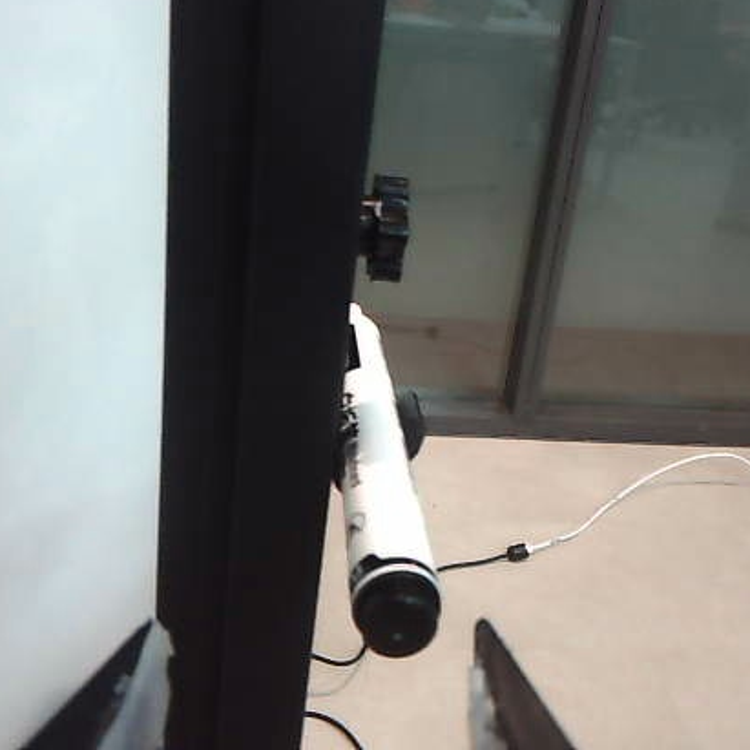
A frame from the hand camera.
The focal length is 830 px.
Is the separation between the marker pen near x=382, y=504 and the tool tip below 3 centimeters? no
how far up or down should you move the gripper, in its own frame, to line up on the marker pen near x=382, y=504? down: 2.9 centimeters
